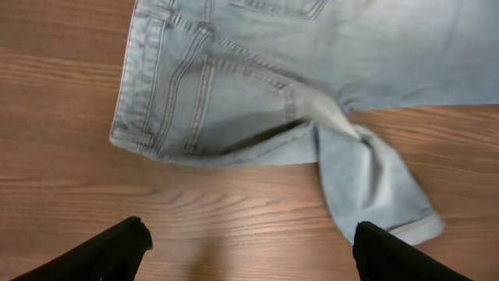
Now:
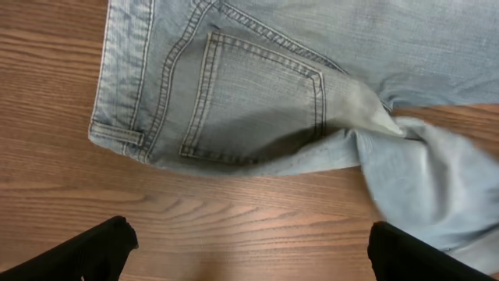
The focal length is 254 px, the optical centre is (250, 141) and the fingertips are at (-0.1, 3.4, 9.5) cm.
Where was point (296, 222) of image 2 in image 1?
[280, 208]
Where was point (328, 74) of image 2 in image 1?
[297, 86]
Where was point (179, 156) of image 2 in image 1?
[182, 153]
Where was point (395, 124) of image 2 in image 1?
[349, 124]
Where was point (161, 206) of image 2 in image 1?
[166, 198]
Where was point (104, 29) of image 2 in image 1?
[124, 55]
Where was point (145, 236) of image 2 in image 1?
[153, 225]
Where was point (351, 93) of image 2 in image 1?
[314, 100]
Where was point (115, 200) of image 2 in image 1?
[128, 193]
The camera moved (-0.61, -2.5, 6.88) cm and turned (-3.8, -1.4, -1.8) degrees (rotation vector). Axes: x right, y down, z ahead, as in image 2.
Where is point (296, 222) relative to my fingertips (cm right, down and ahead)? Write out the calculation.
In image 1: (280, 208)
Lens distortion: small
With the camera's turn undone = (280, 208) rotated by (3.8, 1.4, 1.8) degrees = (284, 191)
Parallax in y = 191 − 222 = -31 px
Pixels from centre = 191 − 141 = 50 px
Depth = (focal length × move down − pixels from centre × move ahead) ÷ parallax = (254 × (-2.5) − 50 × 6.88) ÷ (-31) = (-635 − 344) ÷ (-31) = -979 ÷ (-31) = 31.6 cm
Right of the camera = (x − centre x) × depth ÷ focal length = (296 − 250) × 31.6 ÷ 254 = 5.7 cm
Down from the camera = (y − centre y) × depth ÷ focal length = (222 − 141) × 31.6 ÷ 254 = 10.1 cm
Offset = (right, down, depth) − fingertips = (5.7, 10.1, 31.6) − (-0.1, 3.4, 9.5) = (5.8, 6.7, 22.1) cm
Between the fingers? no
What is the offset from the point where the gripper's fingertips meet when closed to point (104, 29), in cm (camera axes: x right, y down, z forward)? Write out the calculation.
In image 1: (124, 55)
Lens distortion: small
With the camera's turn undone = (124, 55) rotated by (3.8, 1.4, 1.8) degrees = (132, 33)
Parallax in x = 132 − 104 = 28 px
Pixels from centre = 132 − 250 = -118 px
Depth = (focal length × move right − pixels from centre × move ahead) ÷ parallax = (254 × (-0.61) − (-118) × 6.88) ÷ 28 = (-154.94 − (-811.84)) ÷ 28 = 656.9 ÷ 28 = 23.5 cm
Right of the camera ≈ -13.6 cm
Down from the camera ≈ -10.5 cm
Offset = (right, down, depth) − fingertips = (-13.6, -10.5, 23.5) − (-0.1, 3.4, 9.5) = (-13.5, -13.9, 14.0) cm
Between the fingers? no
